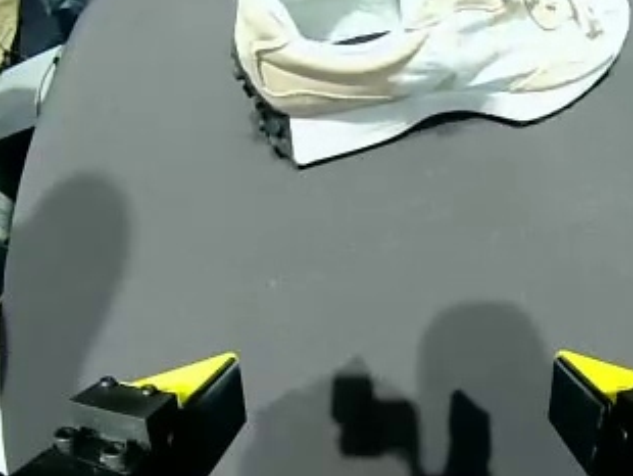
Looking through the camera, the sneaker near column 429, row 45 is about 21 cm away.
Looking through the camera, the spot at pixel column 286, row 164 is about 29 cm away.
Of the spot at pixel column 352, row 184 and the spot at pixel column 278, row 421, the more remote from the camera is the spot at pixel column 352, row 184.
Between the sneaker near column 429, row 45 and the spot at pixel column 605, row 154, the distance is 15 cm.
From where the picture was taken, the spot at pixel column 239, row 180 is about 29 cm away.
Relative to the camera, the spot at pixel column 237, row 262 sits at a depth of 27 cm.
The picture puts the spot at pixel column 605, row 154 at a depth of 25 cm.
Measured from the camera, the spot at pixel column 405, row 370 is 23 cm away.
